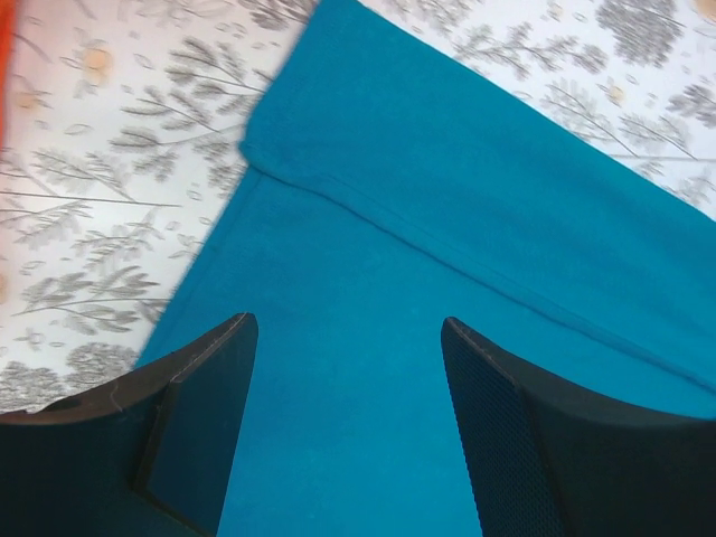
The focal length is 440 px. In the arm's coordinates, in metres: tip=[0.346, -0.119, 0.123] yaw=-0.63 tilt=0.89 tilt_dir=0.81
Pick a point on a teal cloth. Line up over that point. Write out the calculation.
Teal cloth: at (408, 198)
Spot straight below the gripper: (317, 304)
Offset right in the image ≈ 0.051 m
Offset up in the image ≈ 0.062 m
Image right, in the arm's axes = (cos(yaw), sin(yaw)) = (cos(-0.63), sin(-0.63)) = (0.808, -0.589)
Image up, in the arm's axes = (-sin(yaw), cos(yaw)) = (0.589, 0.808)
Move = offset right × image right + offset up × image up = 0.051 × (0.808, -0.589) + 0.062 × (0.589, 0.808) = (0.078, 0.020) m
Target = tip + move = (0.346, -0.119) + (0.078, 0.020) = (0.424, -0.099) m
Distance to move = √(0.078² + 0.020²) = 0.081 m
Lined up before moving (within 0.02 m)? 0.081 ≥ 0.02, so no
